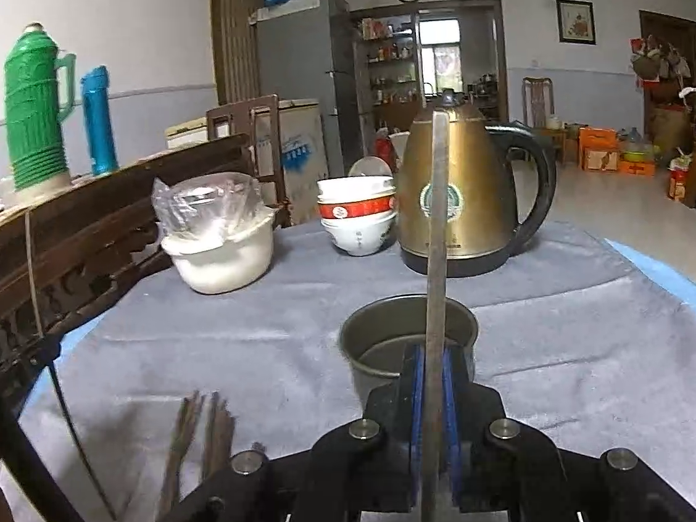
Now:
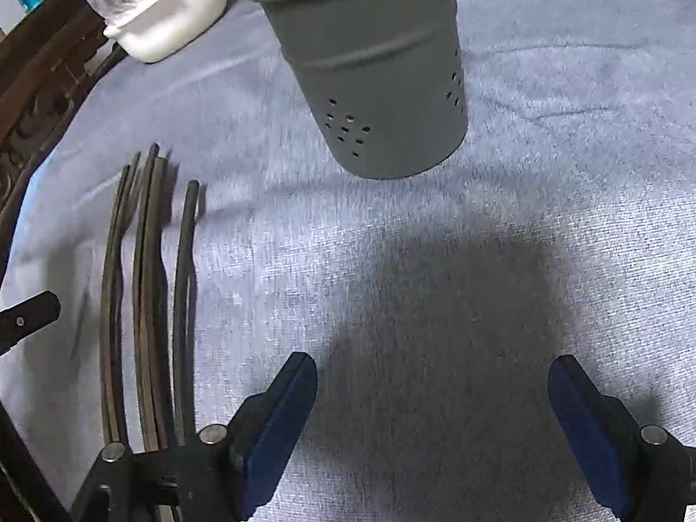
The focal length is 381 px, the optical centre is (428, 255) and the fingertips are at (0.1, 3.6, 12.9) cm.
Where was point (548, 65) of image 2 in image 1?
[534, 386]
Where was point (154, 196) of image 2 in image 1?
[218, 441]
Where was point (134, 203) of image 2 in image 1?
[191, 435]
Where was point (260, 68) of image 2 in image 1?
[305, 354]
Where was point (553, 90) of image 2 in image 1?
[536, 409]
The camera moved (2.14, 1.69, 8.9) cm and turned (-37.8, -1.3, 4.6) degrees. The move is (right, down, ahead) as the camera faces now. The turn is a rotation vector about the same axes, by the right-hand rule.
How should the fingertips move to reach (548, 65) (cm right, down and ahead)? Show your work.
In image 1: (534, 386)
Lens distortion: too large to triangulate
Depth ≈ 20.7 cm
Right of the camera ≈ 7.5 cm
Down from the camera ≈ -11.8 cm
Offset = (right, down, depth) - fingertips = (7.5, -11.8, 20.7) - (0.1, 3.6, 12.9) = (7.4, -15.4, 7.8) cm
Between the fingers? no
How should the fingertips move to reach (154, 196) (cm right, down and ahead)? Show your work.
In image 1: (218, 441)
Lens distortion: too large to triangulate
Depth ≈ 19.3 cm
Right of the camera ≈ -17.3 cm
Down from the camera ≈ -3.7 cm
Offset = (right, down, depth) - fingertips = (-17.3, -3.7, 19.3) - (0.1, 3.6, 12.9) = (-17.4, -7.3, 6.4) cm
Between the fingers? no
